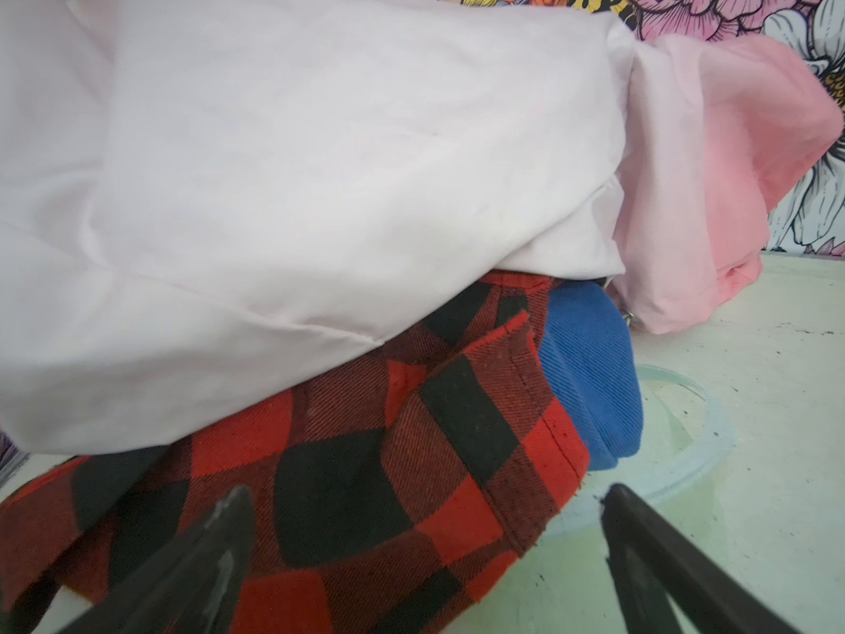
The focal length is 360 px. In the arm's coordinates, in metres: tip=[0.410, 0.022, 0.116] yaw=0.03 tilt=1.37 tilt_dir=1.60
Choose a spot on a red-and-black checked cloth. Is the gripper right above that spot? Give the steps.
Red-and-black checked cloth: pixel (412, 463)
Where the gripper would land: (425, 553)
Offset right in the picture ≈ -0.005 m
Offset up in the picture ≈ 0.016 m
Picture right, in the arm's axes = (cos(yaw), sin(yaw)) = (cos(0.03), sin(0.03)) = (1.000, 0.030)
Picture up, in the arm's axes = (-sin(yaw), cos(yaw)) = (-0.030, 1.000)
Move = offset right × picture right + offset up × picture up = -0.005 × (1.000, 0.030) + 0.016 × (-0.030, 1.000) = (-0.005, 0.016) m
Target = tip + move = (0.410, 0.022) + (-0.005, 0.016) = (0.405, 0.038) m
Distance to move = √((-0.005)² + 0.016²) = 0.017 m
Lined up (within 0.02 m)? 0.017 < 0.02, so yes
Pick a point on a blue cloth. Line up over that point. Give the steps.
Blue cloth: pixel (588, 366)
Where the gripper would land: (425, 553)
Offset right in the picture ≈ 0.070 m
Offset up in the picture ≈ 0.063 m
Picture right, in the arm's axes = (cos(yaw), sin(yaw)) = (cos(0.03), sin(0.03)) = (1.000, 0.030)
Picture up, in the arm's axes = (-sin(yaw), cos(yaw)) = (-0.030, 1.000)
Move = offset right × picture right + offset up × picture up = 0.070 × (1.000, 0.030) + 0.063 × (-0.030, 1.000) = (0.068, 0.065) m
Target = tip + move = (0.410, 0.022) + (0.068, 0.065) = (0.478, 0.087) m
Distance to move = √(0.068² + 0.065²) = 0.094 m
Already lined up (within 0.02 m)? 0.094 ≥ 0.02, so no
